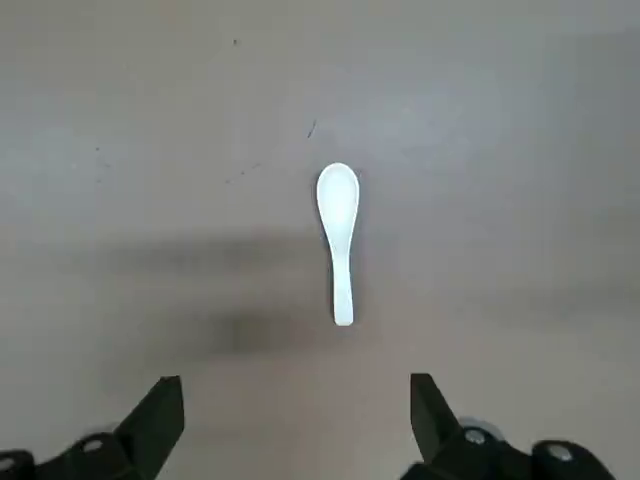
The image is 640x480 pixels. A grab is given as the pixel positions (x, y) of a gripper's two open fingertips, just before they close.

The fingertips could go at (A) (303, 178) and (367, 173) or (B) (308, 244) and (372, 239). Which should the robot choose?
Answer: B

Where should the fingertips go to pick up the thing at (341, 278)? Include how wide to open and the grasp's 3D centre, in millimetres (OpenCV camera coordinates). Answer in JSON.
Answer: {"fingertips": [[315, 247], [361, 245]], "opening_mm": 41, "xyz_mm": [16, 4, 349]}

